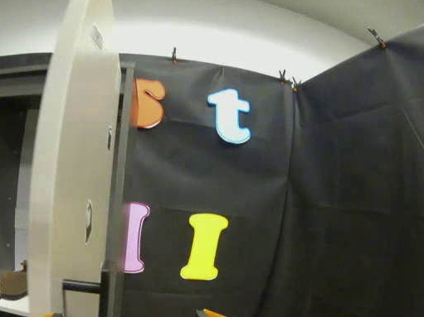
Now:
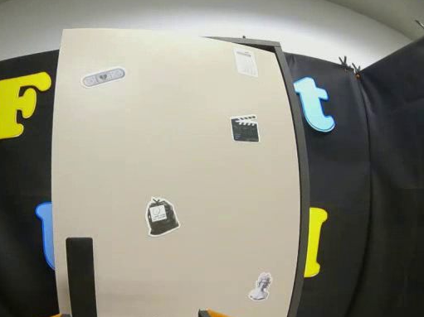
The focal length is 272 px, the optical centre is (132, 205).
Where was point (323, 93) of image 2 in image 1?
[244, 106]
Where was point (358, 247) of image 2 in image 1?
[263, 256]
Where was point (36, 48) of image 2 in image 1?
out of view
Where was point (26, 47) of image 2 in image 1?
out of view
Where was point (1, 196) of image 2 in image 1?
out of view
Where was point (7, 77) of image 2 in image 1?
out of view
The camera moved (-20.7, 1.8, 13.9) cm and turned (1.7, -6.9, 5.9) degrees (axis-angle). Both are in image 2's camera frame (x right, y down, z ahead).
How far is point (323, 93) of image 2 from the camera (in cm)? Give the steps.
Match in image 1: (244, 106)
Lens distortion: too large to triangulate
Depth by eye ≈ 74.8 cm
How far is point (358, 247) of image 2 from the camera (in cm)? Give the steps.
Match in image 1: (263, 256)
Lens distortion: too large to triangulate
Depth by eye ≈ 76.1 cm
